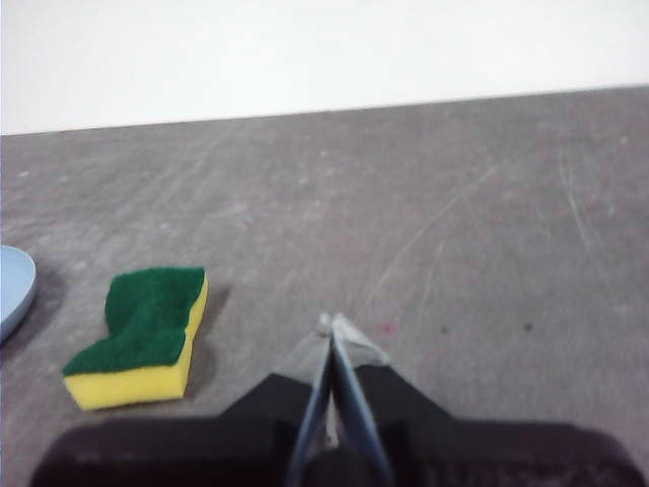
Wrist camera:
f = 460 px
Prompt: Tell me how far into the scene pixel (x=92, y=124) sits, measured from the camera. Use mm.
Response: 799 mm

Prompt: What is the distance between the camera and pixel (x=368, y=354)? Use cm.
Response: 11 cm

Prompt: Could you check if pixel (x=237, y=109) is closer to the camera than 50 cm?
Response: Nope

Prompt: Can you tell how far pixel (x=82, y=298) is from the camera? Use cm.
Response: 38 cm

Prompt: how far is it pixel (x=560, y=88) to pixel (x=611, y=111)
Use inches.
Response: 5 in

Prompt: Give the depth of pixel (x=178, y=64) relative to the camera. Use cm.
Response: 74 cm

